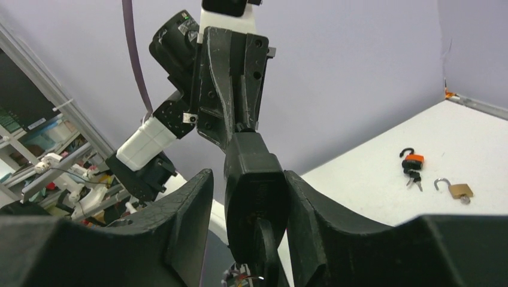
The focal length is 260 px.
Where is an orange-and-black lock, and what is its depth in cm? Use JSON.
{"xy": [413, 161], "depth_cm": 68.6}
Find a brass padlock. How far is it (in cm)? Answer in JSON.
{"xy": [460, 191], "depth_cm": 57.6}
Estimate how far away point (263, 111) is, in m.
0.78
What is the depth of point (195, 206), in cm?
9.8
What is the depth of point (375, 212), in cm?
63.9
